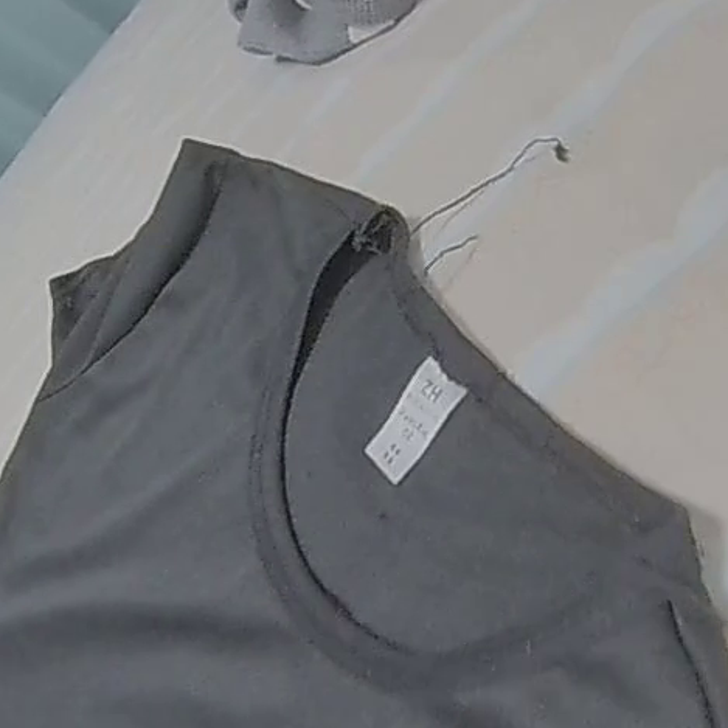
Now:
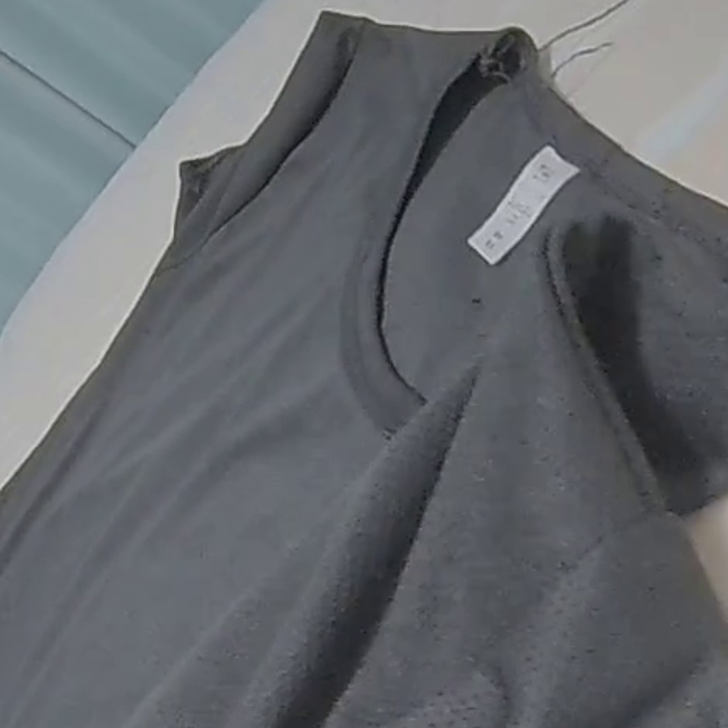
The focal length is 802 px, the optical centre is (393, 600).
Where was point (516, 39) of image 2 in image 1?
[388, 218]
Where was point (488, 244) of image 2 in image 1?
[386, 457]
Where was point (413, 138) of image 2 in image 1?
[294, 308]
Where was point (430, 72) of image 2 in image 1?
[303, 229]
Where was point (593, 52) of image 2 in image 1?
[462, 246]
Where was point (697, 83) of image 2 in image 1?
[561, 311]
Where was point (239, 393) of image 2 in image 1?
[157, 566]
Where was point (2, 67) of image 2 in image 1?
out of view
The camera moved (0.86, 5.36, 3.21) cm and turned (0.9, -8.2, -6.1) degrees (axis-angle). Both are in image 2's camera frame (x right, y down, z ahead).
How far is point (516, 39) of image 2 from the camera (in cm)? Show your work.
Same point in image 1: (388, 218)
Lens distortion: too large to triangulate
Depth ≈ 22.4 cm
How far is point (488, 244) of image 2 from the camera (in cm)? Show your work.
Same point in image 1: (386, 457)
Lens distortion: too large to triangulate
Depth ≈ 18.7 cm
